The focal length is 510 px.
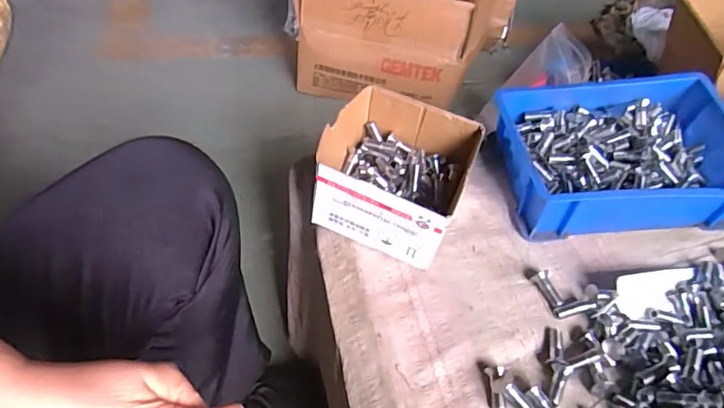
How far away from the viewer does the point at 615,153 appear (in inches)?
22.66

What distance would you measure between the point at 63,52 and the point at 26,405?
46.13 inches

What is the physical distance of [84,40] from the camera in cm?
120.2

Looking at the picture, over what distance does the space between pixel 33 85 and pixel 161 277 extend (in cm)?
92.4

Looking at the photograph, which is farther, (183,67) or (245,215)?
(183,67)

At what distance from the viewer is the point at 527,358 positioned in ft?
1.508

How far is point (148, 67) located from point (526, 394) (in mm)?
1062

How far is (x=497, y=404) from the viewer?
0.411 m

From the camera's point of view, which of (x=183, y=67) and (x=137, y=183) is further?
(x=183, y=67)

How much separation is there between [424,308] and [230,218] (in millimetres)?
195

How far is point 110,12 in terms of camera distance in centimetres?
142.2

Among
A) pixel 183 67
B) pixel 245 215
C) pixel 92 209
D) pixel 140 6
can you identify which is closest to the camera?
pixel 92 209

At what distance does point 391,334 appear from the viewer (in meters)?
0.452

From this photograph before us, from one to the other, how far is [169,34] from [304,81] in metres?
0.411

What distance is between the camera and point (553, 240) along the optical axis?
0.545m

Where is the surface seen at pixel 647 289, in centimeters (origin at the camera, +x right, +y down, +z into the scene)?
(28.0, 8.3, 50.0)

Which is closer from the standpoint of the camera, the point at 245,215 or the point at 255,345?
the point at 255,345

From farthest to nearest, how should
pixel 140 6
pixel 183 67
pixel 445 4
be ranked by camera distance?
pixel 140 6 → pixel 183 67 → pixel 445 4

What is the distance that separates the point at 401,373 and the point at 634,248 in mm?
307

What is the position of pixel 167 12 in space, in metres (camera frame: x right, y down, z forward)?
(-0.533, -0.523, 1.398)

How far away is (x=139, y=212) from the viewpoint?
0.380 m

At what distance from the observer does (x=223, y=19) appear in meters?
1.373

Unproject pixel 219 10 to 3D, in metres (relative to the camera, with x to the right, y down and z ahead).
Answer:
(-0.395, -0.535, 1.410)
